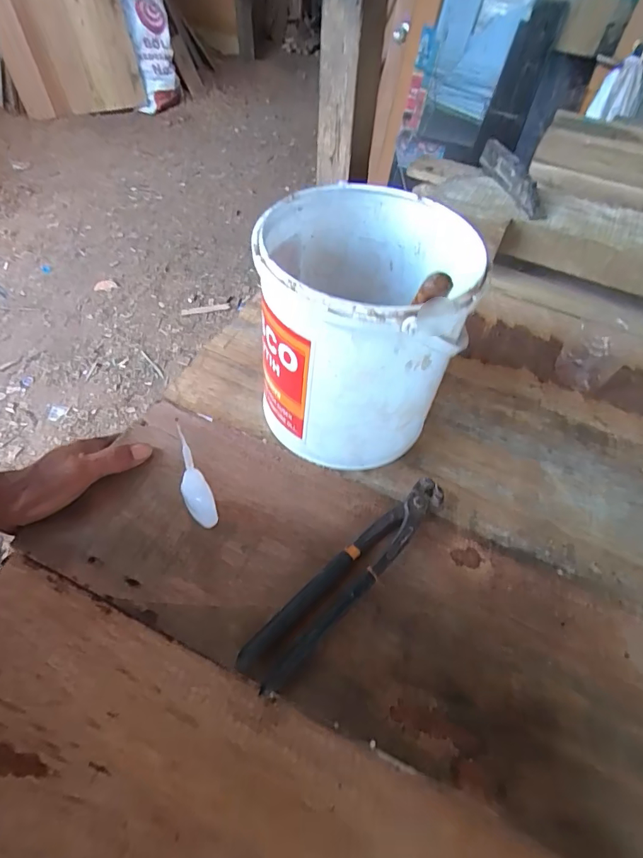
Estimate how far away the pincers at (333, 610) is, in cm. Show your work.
Opposite edges: (244, 673), (435, 482)
Actual size ≈ 22.3 cm
Apparent size = sqrt((435 - 244)^2 + (673 - 482)^2) = 270 px
Focal length ≈ 460 px
Depth = focal length * actual size / apparent size = 460 * 22.3 / 270 = 38.0 cm
